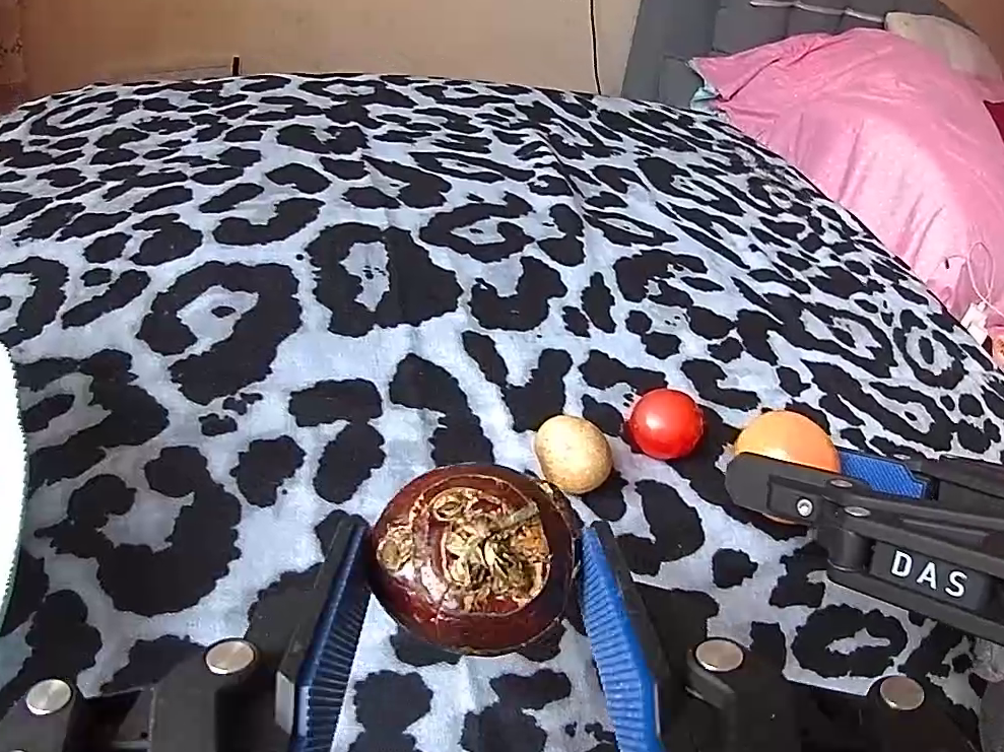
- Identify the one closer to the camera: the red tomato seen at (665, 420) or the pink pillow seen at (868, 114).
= red tomato
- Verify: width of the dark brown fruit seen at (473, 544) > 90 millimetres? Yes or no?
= no
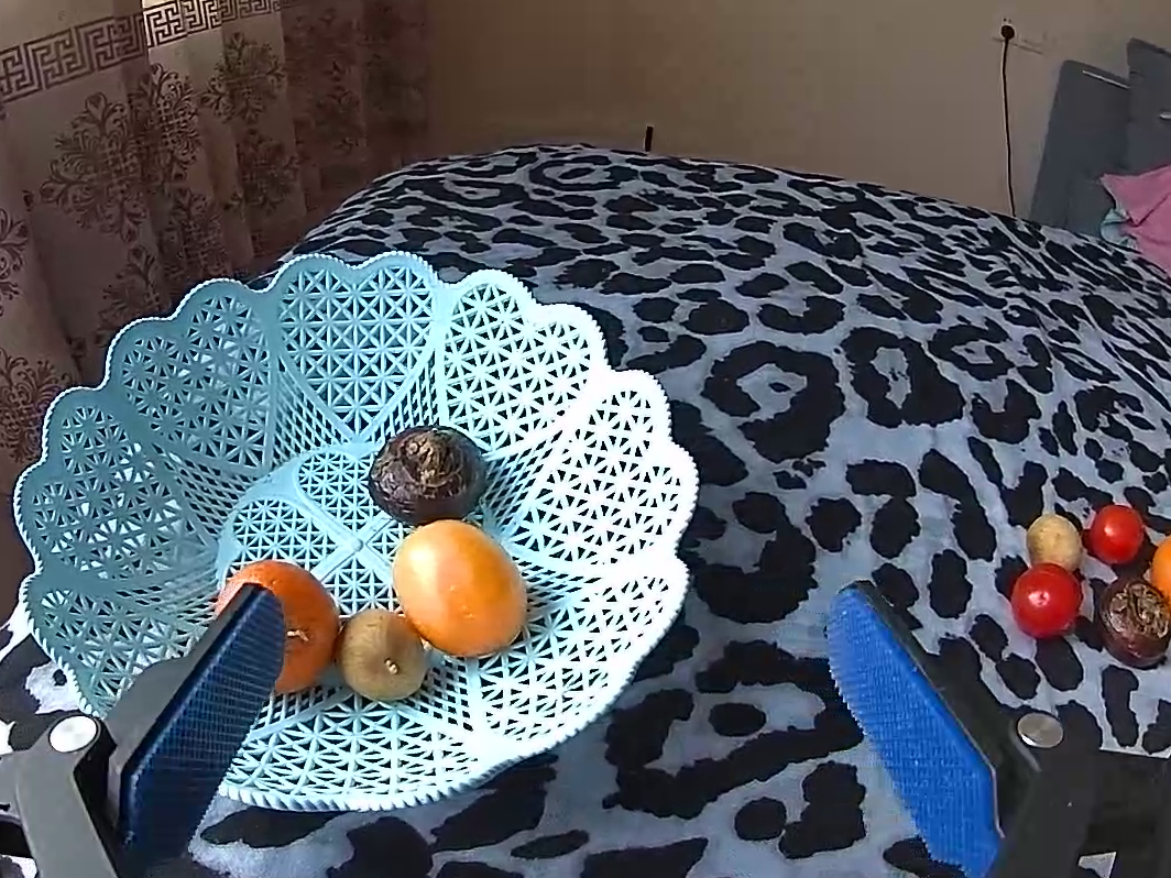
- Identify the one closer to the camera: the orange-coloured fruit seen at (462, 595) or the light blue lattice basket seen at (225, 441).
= orange-coloured fruit
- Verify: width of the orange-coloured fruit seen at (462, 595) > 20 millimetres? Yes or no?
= yes
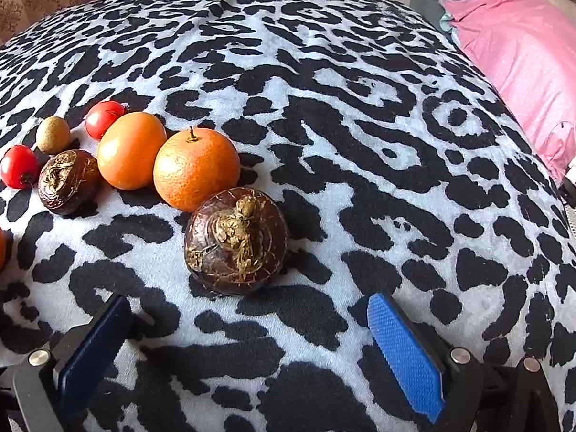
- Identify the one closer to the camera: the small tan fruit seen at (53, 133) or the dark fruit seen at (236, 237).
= dark fruit
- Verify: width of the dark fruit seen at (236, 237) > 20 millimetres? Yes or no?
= yes
